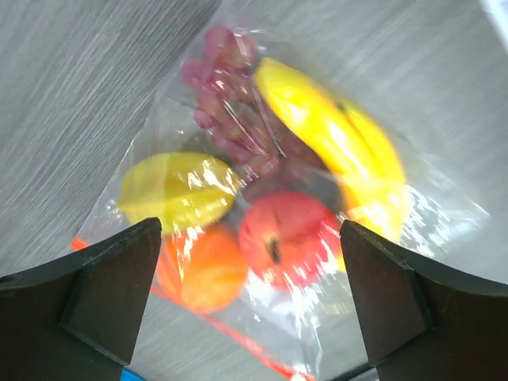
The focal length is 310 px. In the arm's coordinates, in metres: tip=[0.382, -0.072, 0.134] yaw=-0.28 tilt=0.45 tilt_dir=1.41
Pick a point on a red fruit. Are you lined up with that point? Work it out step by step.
Red fruit: pixel (288, 233)
Where the gripper would land: (258, 163)
Error right in the image ≈ 0.022 m
Error up in the image ≈ -0.038 m
Image right, in the arm's axes = (cos(yaw), sin(yaw)) = (cos(-0.28), sin(-0.28)) = (0.961, -0.276)
Image up, in the arm's axes = (-sin(yaw), cos(yaw)) = (0.276, 0.961)
Move = error right × image right + error up × image up = 0.022 × (0.961, -0.276) + (-0.038) × (0.276, 0.961) = (0.011, -0.043) m
Target = tip + move = (0.382, -0.072) + (0.011, -0.043) = (0.393, -0.115) m
Distance to move = √(0.011² + (-0.043)²) = 0.044 m
Lined up (within 0.02 m)? 0.044 ≥ 0.02, so no
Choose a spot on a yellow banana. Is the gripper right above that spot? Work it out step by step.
Yellow banana: pixel (350, 143)
Where the gripper would land: (258, 163)
Error right in the image ≈ 0.057 m
Error up in the image ≈ 0.027 m
Image right, in the arm's axes = (cos(yaw), sin(yaw)) = (cos(-0.28), sin(-0.28)) = (0.961, -0.276)
Image up, in the arm's axes = (-sin(yaw), cos(yaw)) = (0.276, 0.961)
Move = error right × image right + error up × image up = 0.057 × (0.961, -0.276) + 0.027 × (0.276, 0.961) = (0.062, 0.010) m
Target = tip + move = (0.382, -0.072) + (0.062, 0.010) = (0.444, -0.062) m
Distance to move = √(0.062² + 0.010²) = 0.063 m
Lined up (within 0.02 m)? 0.063 ≥ 0.02, so no
